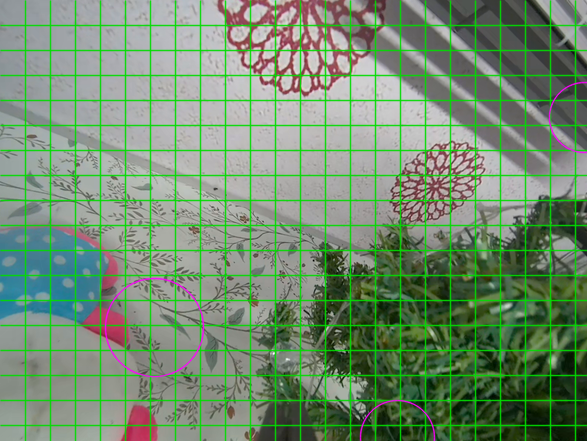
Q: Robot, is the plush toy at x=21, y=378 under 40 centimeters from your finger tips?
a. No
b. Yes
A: b
